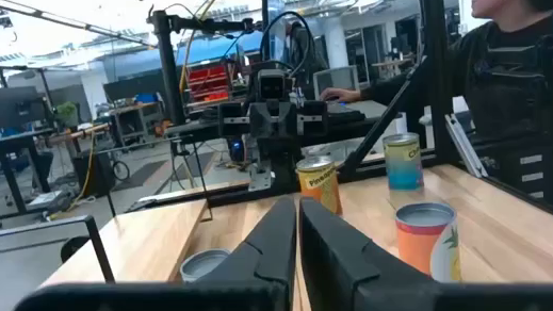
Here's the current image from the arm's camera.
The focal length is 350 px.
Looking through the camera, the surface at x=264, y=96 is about 60cm away.
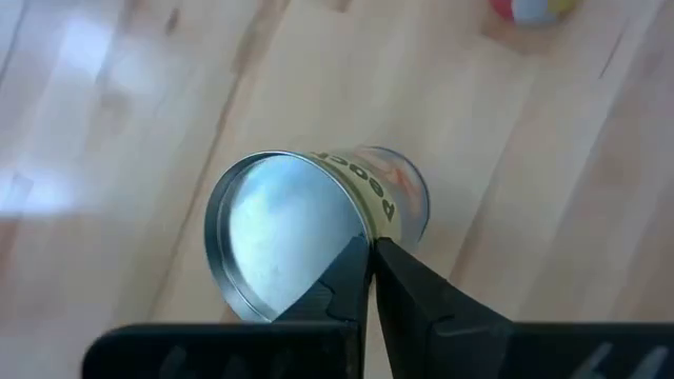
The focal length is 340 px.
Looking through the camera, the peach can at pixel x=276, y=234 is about 13cm away.
